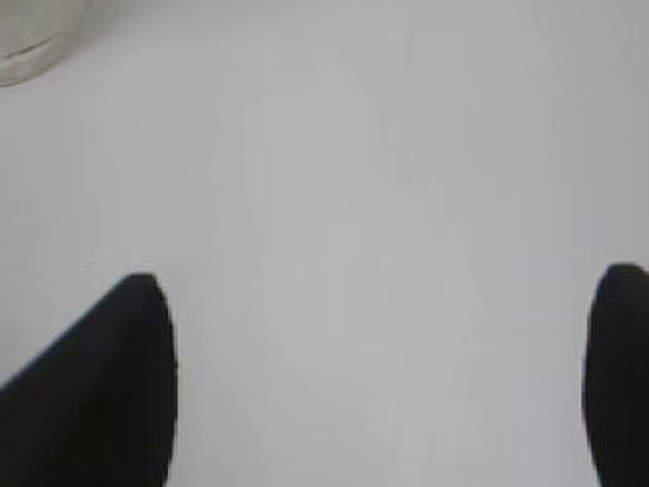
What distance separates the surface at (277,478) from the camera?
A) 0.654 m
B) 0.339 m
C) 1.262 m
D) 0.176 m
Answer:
B
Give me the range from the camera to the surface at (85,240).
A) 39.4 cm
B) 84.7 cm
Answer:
A
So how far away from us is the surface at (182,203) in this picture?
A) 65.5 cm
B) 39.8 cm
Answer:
B
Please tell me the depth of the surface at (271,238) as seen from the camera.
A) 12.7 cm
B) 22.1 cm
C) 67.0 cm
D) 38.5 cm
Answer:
D
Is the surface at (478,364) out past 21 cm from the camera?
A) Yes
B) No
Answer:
A
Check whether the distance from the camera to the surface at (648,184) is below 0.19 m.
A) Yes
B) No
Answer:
B
